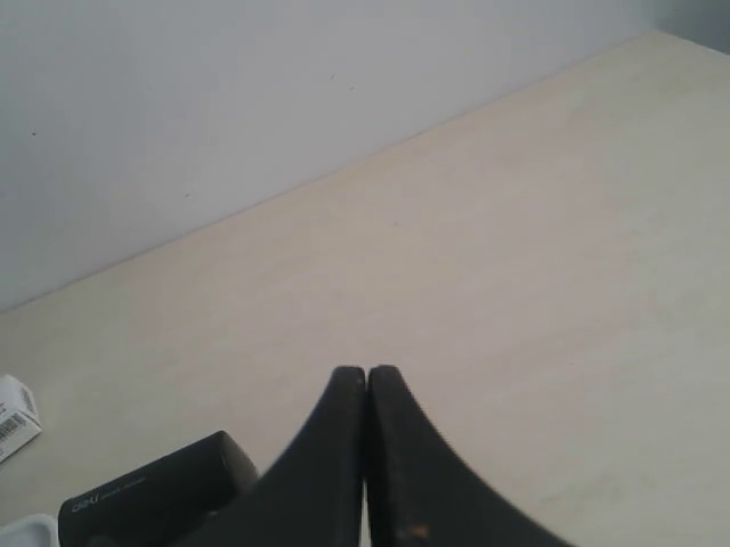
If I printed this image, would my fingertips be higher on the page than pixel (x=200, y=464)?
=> Yes.
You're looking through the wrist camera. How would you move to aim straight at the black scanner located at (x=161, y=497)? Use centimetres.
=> Slide 10.7 centimeters left and 15.3 centimeters down.
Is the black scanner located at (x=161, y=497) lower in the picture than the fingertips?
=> Yes.
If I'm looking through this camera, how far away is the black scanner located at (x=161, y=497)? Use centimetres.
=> The black scanner located at (x=161, y=497) sits about 29.9 centimeters away.
